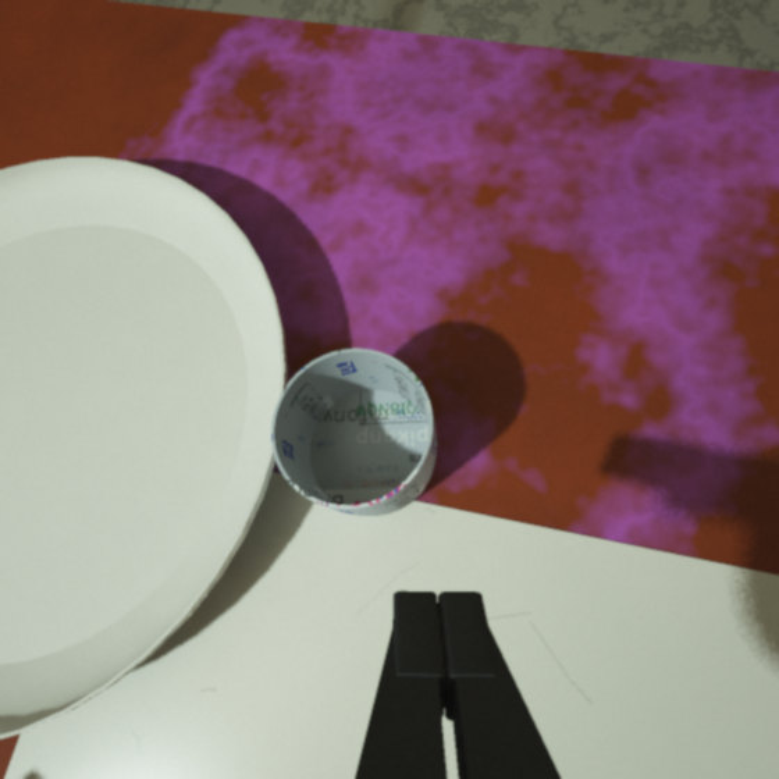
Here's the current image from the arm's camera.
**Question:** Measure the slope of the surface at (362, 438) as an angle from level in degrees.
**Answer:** 0

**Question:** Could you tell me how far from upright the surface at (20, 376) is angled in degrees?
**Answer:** 90

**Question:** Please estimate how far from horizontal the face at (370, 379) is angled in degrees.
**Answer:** 87

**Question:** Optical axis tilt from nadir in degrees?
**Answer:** 20

